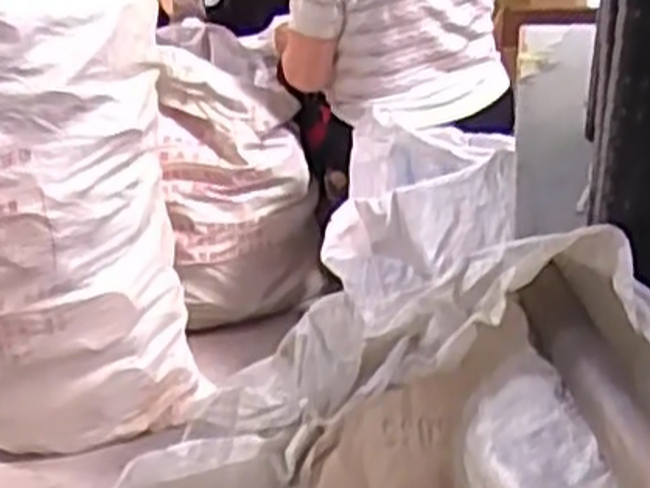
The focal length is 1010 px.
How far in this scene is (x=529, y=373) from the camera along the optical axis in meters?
0.55

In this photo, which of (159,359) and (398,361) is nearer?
(398,361)

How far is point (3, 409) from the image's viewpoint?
1598 mm

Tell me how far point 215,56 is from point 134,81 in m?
0.66

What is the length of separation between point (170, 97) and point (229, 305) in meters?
0.42

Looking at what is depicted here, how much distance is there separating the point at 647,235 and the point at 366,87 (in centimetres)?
121.3

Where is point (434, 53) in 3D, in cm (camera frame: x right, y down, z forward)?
(18.7, -32.3, 173.3)

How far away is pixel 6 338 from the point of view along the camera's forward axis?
152.3 cm

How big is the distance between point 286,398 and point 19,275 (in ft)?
3.24

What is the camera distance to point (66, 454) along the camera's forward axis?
5.498ft

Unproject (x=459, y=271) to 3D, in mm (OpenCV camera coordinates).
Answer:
(78, 16, 587)

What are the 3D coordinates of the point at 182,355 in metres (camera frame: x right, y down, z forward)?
(-0.248, 0.194, 1.772)

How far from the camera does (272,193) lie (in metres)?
1.92

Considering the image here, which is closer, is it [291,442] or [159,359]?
[291,442]

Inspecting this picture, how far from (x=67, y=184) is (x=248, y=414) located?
925mm

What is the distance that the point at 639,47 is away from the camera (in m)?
0.57

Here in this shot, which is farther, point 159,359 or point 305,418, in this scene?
point 159,359

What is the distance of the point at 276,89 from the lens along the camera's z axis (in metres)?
2.13

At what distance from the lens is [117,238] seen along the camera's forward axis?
63.91 inches

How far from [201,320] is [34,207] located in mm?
577

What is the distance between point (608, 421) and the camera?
1.506 ft
